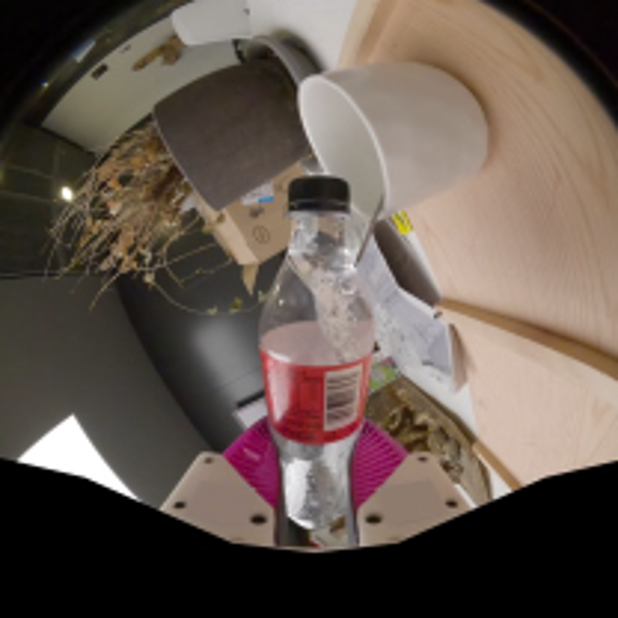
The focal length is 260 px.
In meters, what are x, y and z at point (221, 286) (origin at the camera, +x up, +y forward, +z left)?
(0.214, 2.352, 0.828)

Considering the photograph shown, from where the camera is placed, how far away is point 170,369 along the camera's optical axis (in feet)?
7.954

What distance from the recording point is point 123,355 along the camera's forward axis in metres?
2.019

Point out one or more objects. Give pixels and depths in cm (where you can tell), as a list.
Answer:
- bottle [319, 358]
- white cup [399, 135]: 7.9 cm

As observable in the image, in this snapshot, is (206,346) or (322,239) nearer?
(322,239)

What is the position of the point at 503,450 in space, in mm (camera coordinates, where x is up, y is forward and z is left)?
(-200, 245, -277)

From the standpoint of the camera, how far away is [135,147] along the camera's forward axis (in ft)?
0.816

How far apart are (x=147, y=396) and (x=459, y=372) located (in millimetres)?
2639

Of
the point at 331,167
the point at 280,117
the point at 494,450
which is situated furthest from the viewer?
the point at 494,450

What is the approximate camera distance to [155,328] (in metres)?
2.370

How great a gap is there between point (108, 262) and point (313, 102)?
0.485m

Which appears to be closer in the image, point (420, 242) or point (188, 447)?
point (420, 242)

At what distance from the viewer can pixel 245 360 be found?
242.8cm

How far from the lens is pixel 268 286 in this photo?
234.3cm

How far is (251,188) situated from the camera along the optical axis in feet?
1.110

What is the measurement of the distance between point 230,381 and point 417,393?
7.253ft

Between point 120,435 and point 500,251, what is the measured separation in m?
2.414

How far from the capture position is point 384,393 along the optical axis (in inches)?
30.53
